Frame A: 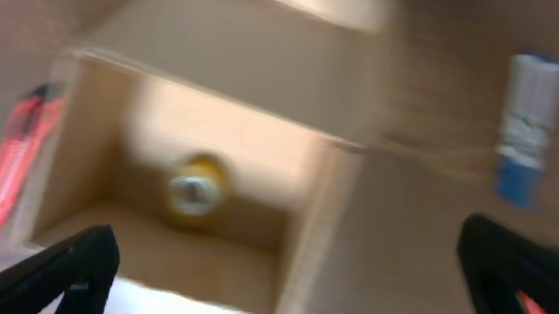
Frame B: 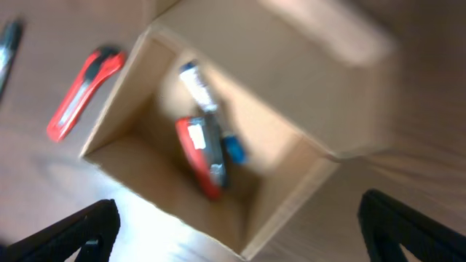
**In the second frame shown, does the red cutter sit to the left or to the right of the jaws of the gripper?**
left

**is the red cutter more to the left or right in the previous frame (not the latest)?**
left

